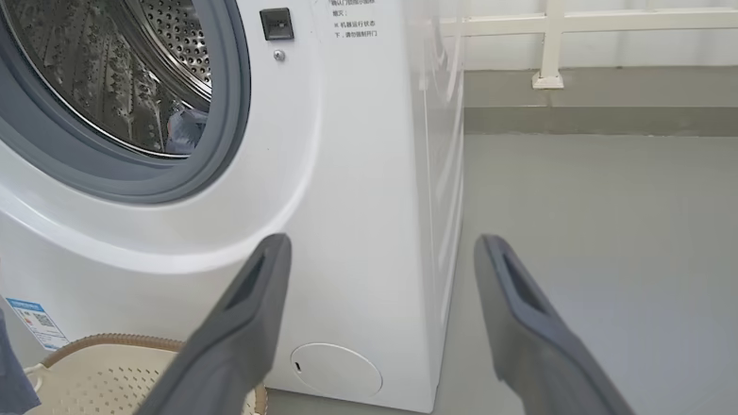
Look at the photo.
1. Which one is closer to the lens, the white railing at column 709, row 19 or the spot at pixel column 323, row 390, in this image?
spot at pixel column 323, row 390
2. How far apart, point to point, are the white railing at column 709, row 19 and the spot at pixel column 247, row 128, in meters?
1.019
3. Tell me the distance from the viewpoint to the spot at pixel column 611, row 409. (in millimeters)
66
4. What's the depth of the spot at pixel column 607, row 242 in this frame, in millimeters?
758
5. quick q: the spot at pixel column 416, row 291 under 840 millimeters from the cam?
yes
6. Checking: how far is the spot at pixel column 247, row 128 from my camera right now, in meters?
0.373
